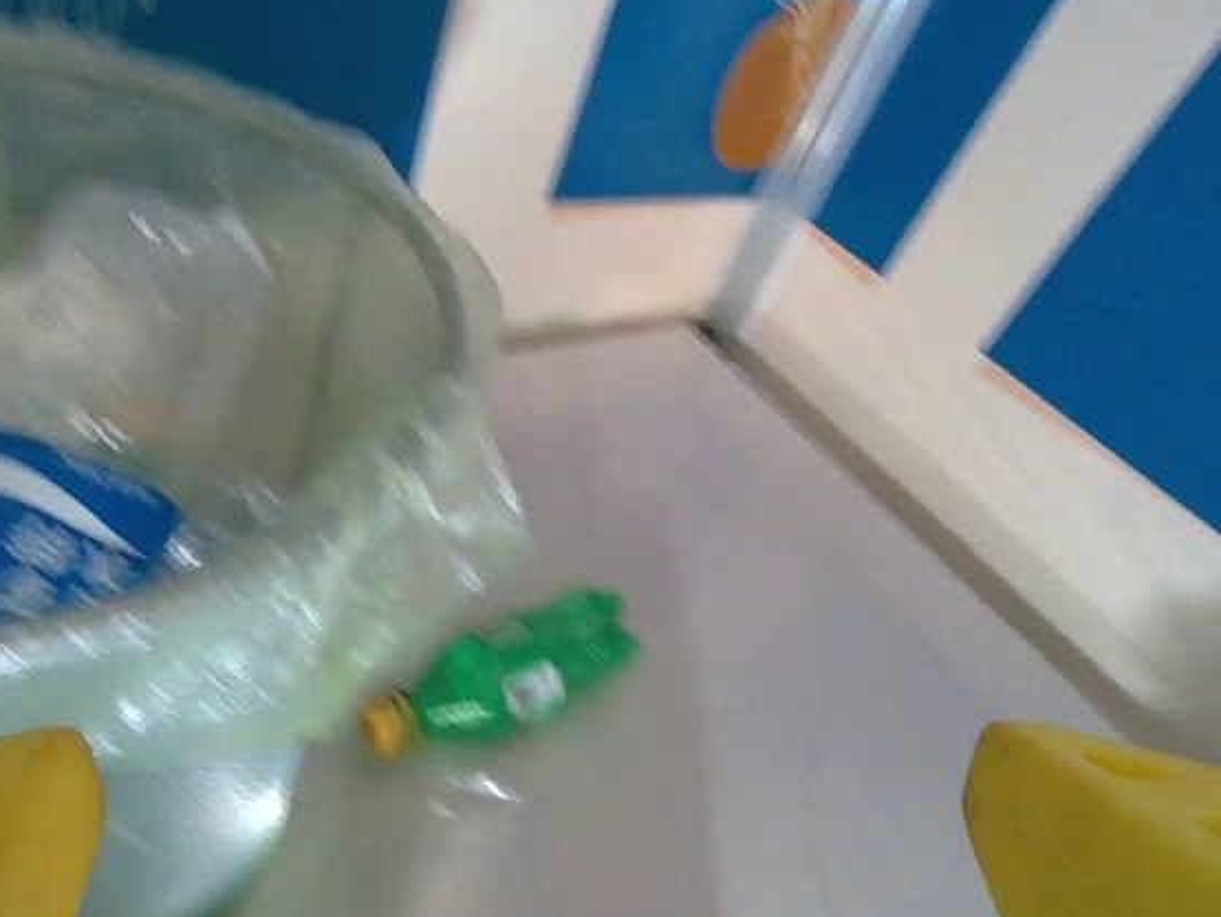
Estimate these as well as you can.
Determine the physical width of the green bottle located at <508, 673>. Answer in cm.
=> 5.5
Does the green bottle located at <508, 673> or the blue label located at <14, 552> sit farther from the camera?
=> green bottle
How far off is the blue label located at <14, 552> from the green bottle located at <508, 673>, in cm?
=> 28.4
